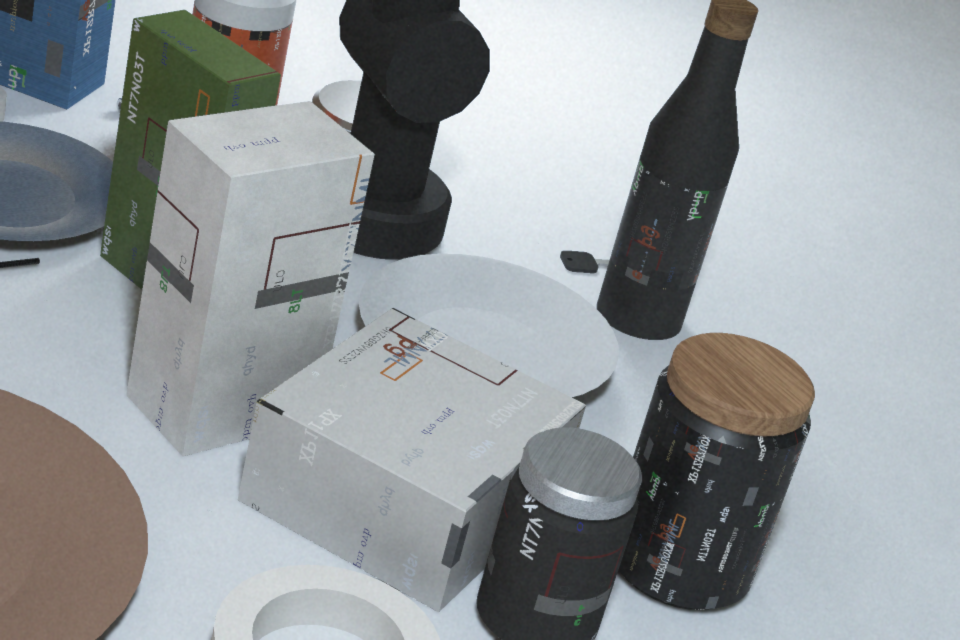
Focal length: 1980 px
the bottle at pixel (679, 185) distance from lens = 125.8 cm.
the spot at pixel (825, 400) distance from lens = 130.3 cm.
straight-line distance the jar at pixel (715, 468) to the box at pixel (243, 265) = 27.0 cm.
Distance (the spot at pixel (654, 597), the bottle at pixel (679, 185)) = 30.0 cm.
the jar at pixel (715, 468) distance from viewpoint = 102.7 cm.
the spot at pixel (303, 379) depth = 106.7 cm.
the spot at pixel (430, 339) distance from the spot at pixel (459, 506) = 15.4 cm.
